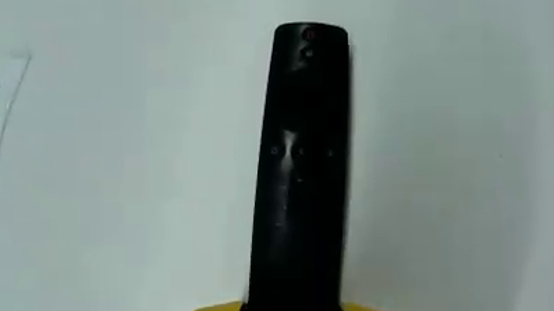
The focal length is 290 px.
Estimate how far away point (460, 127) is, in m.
0.14
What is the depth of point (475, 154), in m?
0.14
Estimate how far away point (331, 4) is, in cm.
15.9
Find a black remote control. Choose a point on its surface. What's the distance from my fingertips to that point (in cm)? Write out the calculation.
Where the fingertips would meet: at (290, 271), depth ≈ 12.4 cm
Black remote control: at (304, 147), depth ≈ 12.6 cm
Ahead = object depth − fingertip depth = 12.6 − 12.4 = 0.2 cm
Right of the fingertips ≈ 0.6 cm
Down from the fingertips ≈ -5.5 cm
Total distance = √(ahead² + right² + down²) = √(0.2² + 0.6² + (-5.5)²) = 5.5 cm
